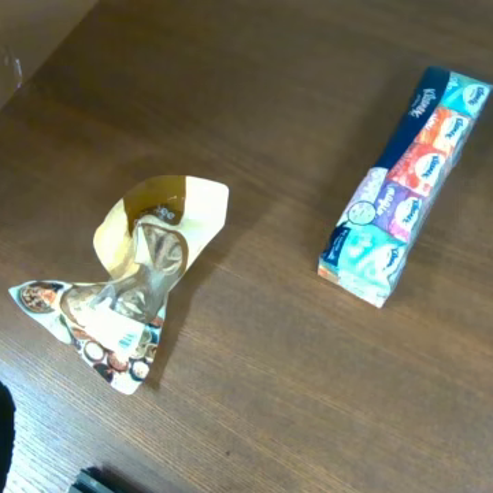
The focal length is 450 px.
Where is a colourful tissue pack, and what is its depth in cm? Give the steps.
Location: (363, 259)
Edge pixels: (374, 166), (436, 196)
Apparent size = √((436 − 374)² + (196 − 166)²) = 69 px
Actual size ≈ 6.7 cm
Distance from the camera = focal length × actual size ÷ apparent size = 450 × 6.7 ÷ 69 = 43.7 cm
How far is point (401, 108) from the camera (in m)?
0.53
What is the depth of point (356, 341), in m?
0.43
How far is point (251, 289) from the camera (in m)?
0.46
